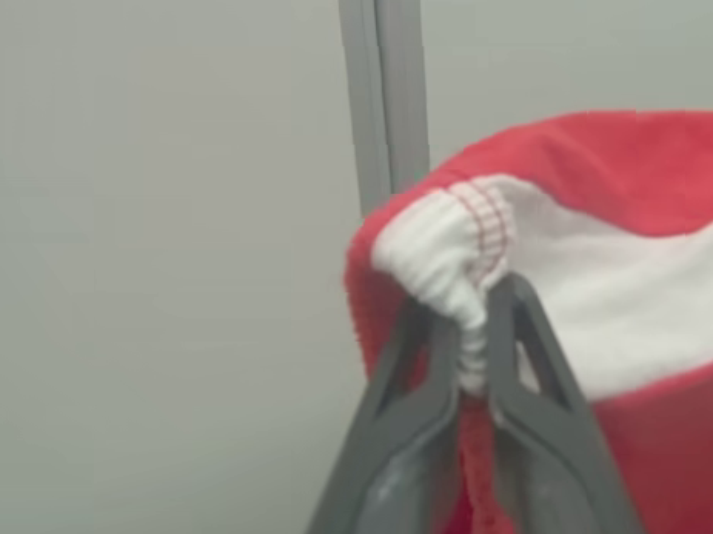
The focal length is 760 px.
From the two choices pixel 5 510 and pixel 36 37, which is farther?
pixel 5 510

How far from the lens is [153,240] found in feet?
1.859

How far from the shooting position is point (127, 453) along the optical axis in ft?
1.991

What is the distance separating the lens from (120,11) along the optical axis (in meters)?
0.510

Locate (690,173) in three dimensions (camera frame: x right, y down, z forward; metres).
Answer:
(0.063, -0.018, 0.134)

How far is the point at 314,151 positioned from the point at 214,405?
0.215 m

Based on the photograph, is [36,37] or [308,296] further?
[308,296]

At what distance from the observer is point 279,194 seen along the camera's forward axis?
1.949 ft

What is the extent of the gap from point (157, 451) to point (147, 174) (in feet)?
0.708

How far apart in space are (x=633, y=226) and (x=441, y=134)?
529 mm

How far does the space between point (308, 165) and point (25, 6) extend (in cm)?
21.1

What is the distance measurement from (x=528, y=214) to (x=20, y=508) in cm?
56.8

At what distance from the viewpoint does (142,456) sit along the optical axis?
24.14 inches

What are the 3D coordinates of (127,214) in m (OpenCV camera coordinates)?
(-0.154, -0.037, 0.553)

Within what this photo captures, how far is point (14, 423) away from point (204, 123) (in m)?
0.244

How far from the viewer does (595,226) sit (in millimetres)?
119

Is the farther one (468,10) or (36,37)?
(468,10)

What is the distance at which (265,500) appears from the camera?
674 mm

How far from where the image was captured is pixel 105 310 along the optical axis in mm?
568

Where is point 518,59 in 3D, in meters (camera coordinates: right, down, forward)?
(0.142, -0.183, 0.647)

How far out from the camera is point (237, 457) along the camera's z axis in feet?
2.129
